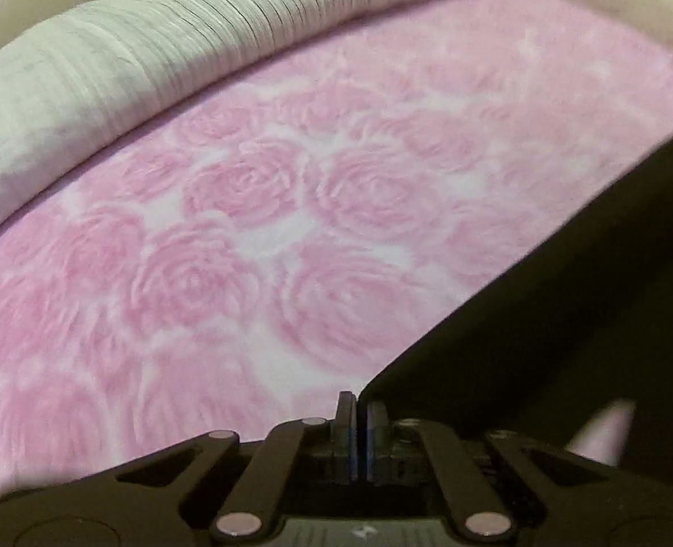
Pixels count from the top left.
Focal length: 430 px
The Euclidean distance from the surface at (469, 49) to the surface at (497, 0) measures 27.5 centimeters.
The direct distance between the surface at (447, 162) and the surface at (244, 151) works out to 22.1 centimeters.
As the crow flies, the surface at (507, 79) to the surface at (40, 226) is 62.8 centimeters.
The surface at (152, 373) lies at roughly 31.9 centimeters from the camera.
